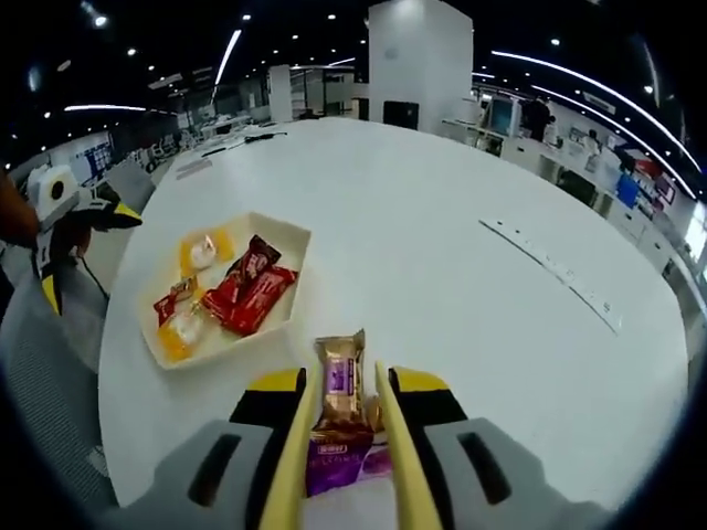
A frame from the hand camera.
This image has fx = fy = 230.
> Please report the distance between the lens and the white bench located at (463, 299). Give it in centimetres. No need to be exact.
21
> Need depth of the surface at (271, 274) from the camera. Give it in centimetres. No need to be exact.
22
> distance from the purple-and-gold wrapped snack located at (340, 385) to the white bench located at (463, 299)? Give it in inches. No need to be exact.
6
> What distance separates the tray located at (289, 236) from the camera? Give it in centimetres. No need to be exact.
26
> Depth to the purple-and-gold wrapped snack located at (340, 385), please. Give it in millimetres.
139
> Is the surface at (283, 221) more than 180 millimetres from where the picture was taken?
Yes.
